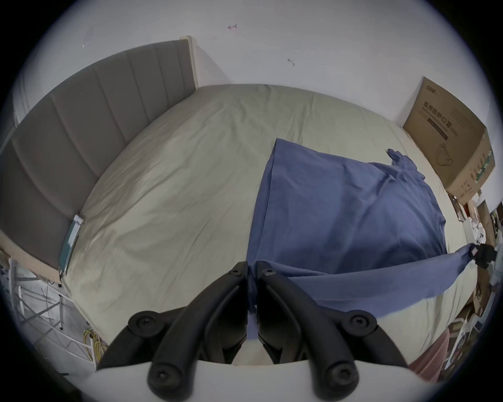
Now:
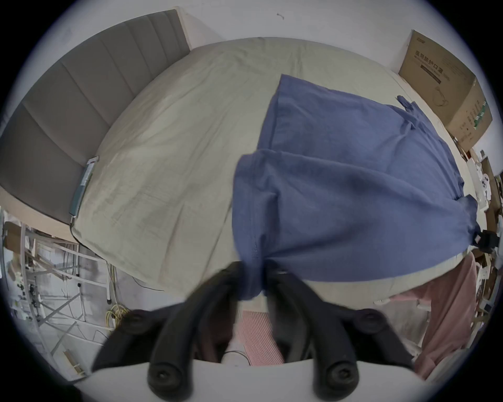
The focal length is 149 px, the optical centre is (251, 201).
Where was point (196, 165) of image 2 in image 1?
[166, 298]
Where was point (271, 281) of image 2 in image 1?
on the gripper
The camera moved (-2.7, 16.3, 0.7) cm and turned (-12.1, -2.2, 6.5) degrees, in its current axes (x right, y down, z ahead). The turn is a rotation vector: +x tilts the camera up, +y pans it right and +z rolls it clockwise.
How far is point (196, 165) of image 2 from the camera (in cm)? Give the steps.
Match in image 1: (166, 298)
Lens distortion: too large to triangulate
Depth ≈ 18.5 cm
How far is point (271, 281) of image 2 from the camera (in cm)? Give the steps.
Match in image 1: it moves with the camera, so can't triangulate
Depth ≈ 8.1 cm
